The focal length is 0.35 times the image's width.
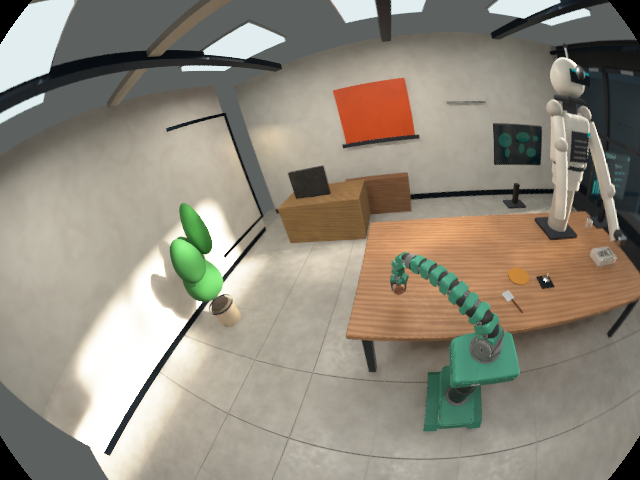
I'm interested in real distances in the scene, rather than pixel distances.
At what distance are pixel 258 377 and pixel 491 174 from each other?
204.13 inches

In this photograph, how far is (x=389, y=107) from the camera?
137.02 inches

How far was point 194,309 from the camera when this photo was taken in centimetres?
297.3

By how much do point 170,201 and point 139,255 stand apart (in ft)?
2.947

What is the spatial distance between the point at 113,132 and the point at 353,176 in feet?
14.063

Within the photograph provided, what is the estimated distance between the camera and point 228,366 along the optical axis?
7.104ft

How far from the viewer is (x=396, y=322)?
1.388 metres

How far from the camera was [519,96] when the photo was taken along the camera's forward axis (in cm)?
243.0

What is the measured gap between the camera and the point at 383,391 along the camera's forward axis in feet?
5.245

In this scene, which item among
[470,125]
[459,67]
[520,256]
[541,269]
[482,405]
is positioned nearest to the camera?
[482,405]

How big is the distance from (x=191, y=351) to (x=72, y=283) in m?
1.765

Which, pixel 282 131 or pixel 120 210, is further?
pixel 282 131

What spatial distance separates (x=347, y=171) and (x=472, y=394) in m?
4.273

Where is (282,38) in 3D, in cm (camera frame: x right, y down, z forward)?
(-49.8, -267.6, 213.1)

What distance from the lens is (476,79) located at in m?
2.634

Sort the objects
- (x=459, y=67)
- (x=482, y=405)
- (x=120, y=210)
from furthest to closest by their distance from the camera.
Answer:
(x=459, y=67) → (x=120, y=210) → (x=482, y=405)

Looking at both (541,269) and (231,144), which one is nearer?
(541,269)

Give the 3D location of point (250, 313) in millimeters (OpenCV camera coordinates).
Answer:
(-940, 994, 2850)

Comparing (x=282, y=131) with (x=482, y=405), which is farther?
(x=282, y=131)

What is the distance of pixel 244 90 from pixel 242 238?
3.218 metres

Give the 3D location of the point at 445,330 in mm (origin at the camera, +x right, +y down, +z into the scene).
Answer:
(799, 576, 1208)

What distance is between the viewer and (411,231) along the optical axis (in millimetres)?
2212

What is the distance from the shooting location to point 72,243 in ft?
4.437
